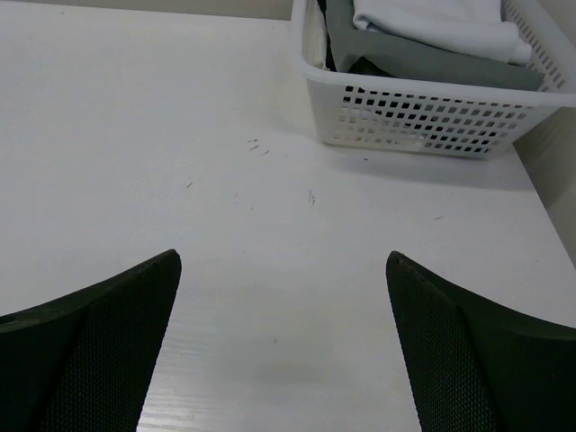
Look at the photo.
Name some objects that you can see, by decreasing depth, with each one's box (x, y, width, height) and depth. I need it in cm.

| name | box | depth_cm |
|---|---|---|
| folded white cloth | [307, 0, 20, 69] | 35.4 |
| white plastic basket | [292, 0, 284, 158] | 31.8 |
| folded white cloth | [354, 0, 178, 66] | 31.2 |
| folded dark gray cloth | [325, 0, 219, 91] | 29.8 |

